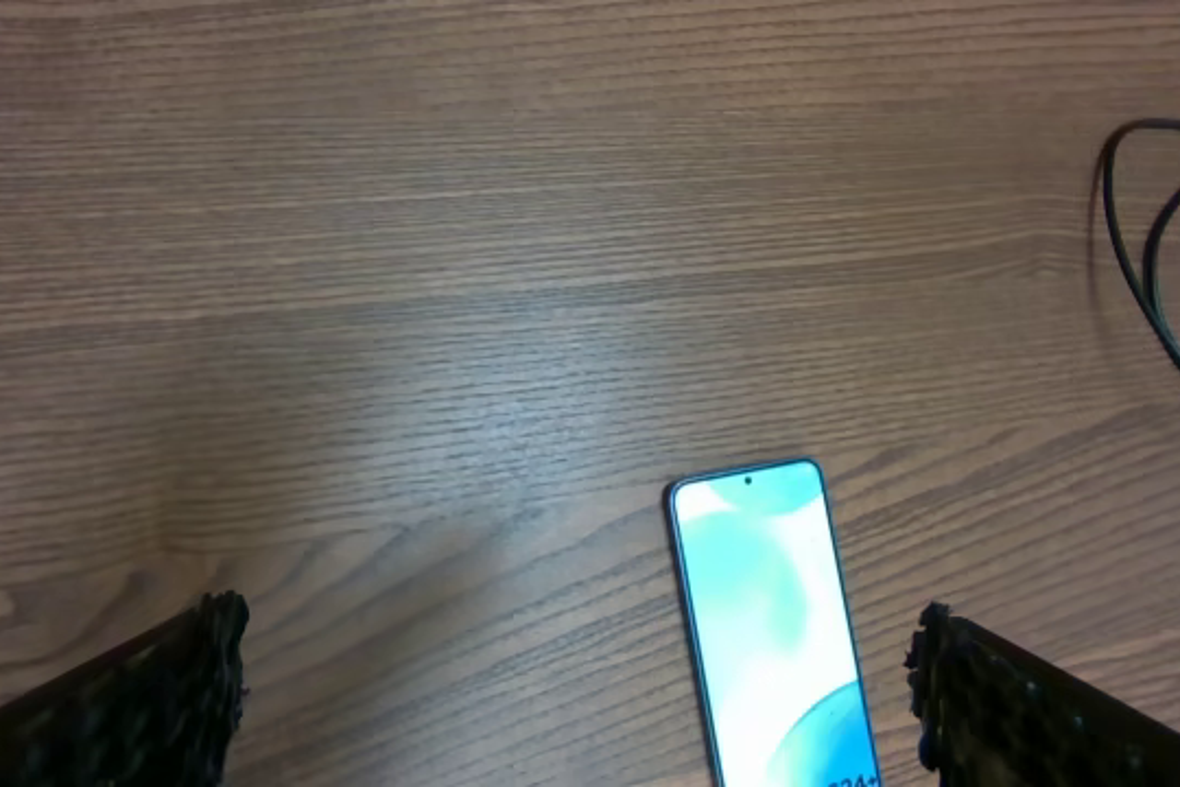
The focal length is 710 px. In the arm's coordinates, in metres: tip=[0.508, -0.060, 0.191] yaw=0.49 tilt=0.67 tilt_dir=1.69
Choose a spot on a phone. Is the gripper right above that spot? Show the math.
Phone: at (789, 731)
Spot straight below the gripper: (444, 554)
Error right in the picture ≈ 0.149 m
Error up in the picture ≈ -0.075 m
Picture right, in the arm's axes = (cos(yaw), sin(yaw)) = (cos(0.49), sin(0.49)) = (0.882, 0.471)
Picture up, in the arm's axes = (-sin(yaw), cos(yaw)) = (-0.471, 0.882)
Move = error right * picture right + error up * picture up = 0.149 * (0.882, 0.471) + (-0.075) * (-0.471, 0.882) = (0.167, 0.004) m
Target = tip + move = (0.508, -0.060) + (0.167, 0.004) = (0.675, -0.056) m
Length of the move = sqrt(0.167^2 + 0.004^2) = 0.167 m
Lined up (within 0.02 m)? 0.167 >= 0.02, so no
